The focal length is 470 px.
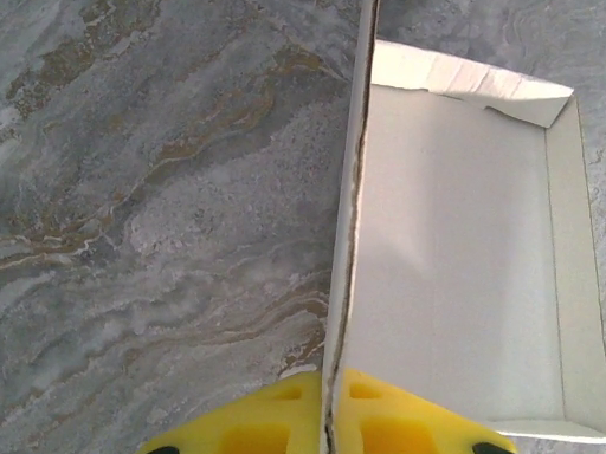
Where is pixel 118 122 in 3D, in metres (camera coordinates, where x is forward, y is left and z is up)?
(0.287, 0.113, 0.064)

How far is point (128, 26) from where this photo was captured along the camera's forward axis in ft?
0.997

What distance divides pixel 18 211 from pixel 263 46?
0.180 metres

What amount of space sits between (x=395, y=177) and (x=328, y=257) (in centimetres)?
6.1

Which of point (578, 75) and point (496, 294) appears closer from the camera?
point (496, 294)

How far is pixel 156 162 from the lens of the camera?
28.2cm

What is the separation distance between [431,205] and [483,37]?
13.6 cm

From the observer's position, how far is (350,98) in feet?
0.966

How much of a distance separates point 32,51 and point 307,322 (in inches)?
9.56

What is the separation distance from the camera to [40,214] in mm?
271

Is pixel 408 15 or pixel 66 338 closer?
pixel 66 338

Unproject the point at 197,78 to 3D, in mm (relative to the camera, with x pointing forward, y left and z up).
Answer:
(297, 67, 95)

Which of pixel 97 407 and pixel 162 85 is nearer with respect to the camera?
pixel 97 407

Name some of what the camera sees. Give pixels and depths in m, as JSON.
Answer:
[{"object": "grey marbled table", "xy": [110, 176], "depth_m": 0.278}, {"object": "paper box", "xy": [464, 270], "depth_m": 0.260}]

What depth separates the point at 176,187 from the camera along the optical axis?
279mm

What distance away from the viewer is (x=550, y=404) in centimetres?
24.5

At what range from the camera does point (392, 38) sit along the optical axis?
31.1 cm

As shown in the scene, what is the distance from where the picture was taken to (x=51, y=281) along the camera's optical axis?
0.859ft
